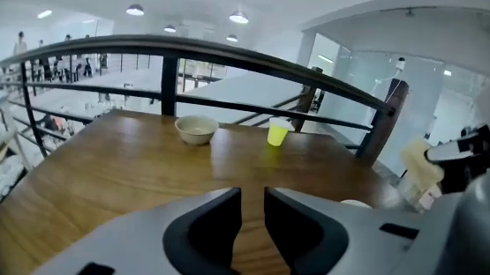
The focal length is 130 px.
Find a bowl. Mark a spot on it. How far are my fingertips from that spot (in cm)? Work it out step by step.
Where the fingertips would meet: at (262, 184), depth ≈ 11.0 cm
Bowl: at (198, 130), depth ≈ 40.9 cm
Forward = object depth − fingertip depth = 40.9 − 11.0 = 29.9 cm
Right of the fingertips ≈ -18.2 cm
Down from the fingertips ≈ -3.3 cm
Straight-line distance = √(forward² + right² + down²) = √(29.9² + (-18.2)² + (-3.3)²) = 35.2 cm
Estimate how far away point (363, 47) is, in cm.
278.4
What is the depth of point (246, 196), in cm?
24.4
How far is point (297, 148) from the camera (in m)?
0.466
